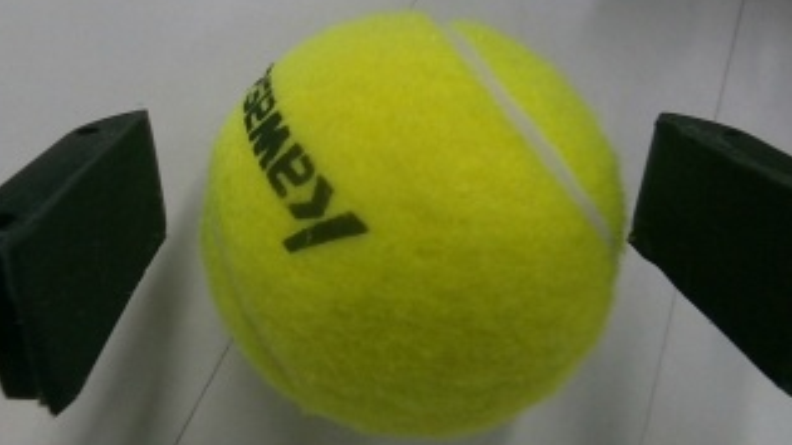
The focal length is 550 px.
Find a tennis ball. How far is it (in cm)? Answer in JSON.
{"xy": [413, 212], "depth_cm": 5.9}
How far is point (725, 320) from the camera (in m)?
0.08
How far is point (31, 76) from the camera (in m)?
0.12
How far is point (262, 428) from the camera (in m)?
0.11
